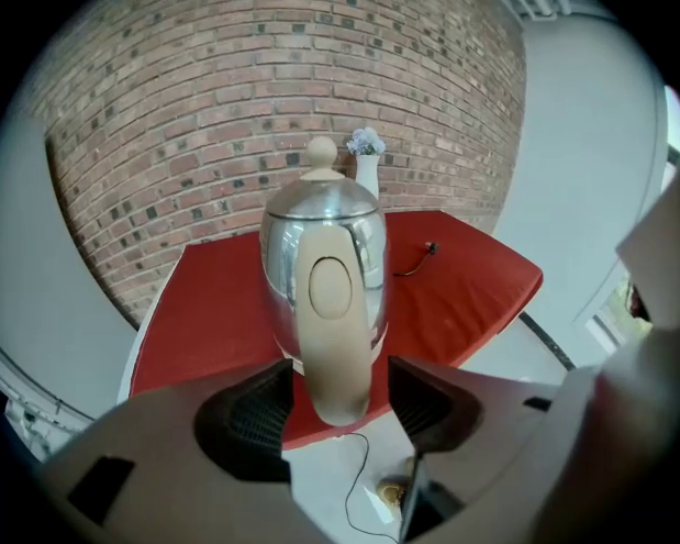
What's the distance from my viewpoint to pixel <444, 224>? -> 0.646 m
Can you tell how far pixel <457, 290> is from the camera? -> 0.327 m
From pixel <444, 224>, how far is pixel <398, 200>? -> 0.236 m
